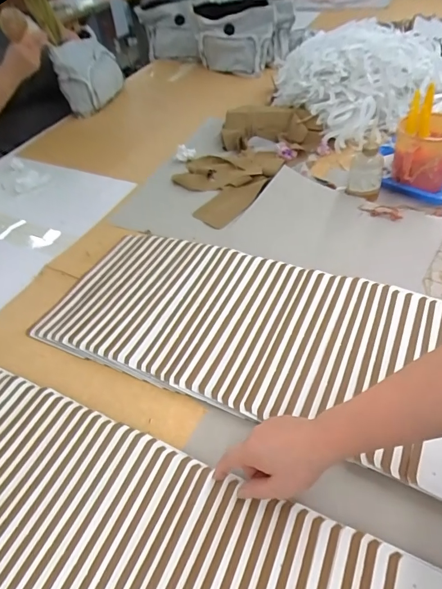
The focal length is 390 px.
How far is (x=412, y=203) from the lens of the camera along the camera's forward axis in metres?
0.77

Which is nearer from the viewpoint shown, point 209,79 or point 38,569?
point 38,569

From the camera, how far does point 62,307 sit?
667 millimetres

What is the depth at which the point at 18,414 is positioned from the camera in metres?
0.53

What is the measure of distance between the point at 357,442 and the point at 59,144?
1.15 meters

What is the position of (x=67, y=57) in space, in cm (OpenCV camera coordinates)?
(-40.4, -62.7, 103.0)

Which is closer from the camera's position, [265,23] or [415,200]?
[415,200]

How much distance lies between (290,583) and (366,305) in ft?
1.29

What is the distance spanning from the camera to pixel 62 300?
0.68 meters

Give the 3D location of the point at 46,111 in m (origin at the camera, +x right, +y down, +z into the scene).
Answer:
(-0.576, -0.604, 1.288)

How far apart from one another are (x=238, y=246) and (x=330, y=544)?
517 mm

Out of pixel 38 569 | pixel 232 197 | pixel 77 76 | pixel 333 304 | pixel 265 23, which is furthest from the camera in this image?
pixel 265 23

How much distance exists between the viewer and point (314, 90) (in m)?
0.93

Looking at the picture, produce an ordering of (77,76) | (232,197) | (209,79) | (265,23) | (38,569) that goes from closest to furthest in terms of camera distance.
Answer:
(38,569) → (232,197) → (77,76) → (265,23) → (209,79)

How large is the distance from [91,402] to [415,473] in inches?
16.27

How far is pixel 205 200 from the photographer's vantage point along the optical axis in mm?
872

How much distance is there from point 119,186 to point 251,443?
78.4cm

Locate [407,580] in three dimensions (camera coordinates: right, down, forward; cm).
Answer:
(18.0, 27.6, 37.7)

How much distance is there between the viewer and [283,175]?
32.88 inches

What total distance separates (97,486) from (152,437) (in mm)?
83

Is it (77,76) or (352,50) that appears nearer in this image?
(352,50)

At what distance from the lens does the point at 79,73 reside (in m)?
1.06

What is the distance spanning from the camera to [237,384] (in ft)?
1.79
